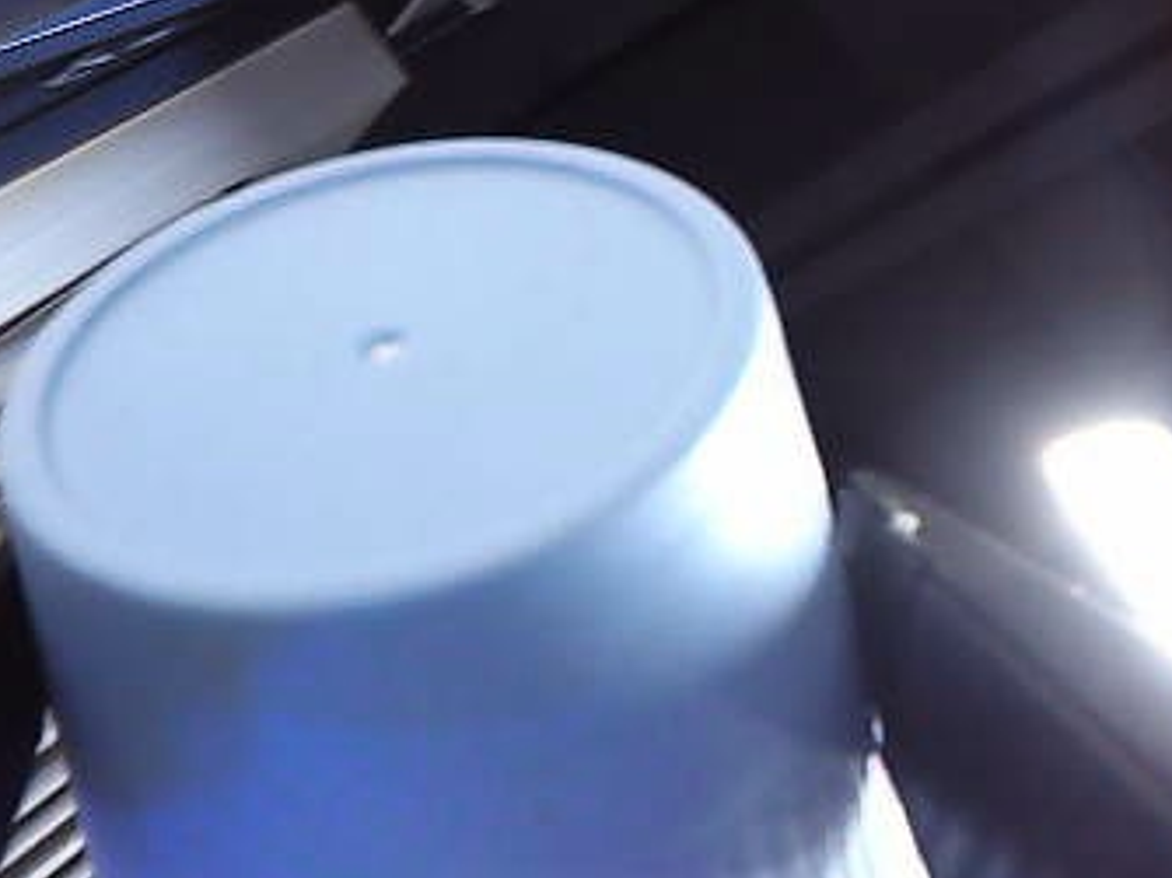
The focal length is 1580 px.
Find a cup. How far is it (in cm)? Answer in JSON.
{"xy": [428, 526], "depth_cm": 9.5}
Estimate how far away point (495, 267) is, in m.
0.115
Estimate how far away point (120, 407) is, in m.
0.108
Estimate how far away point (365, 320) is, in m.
0.112
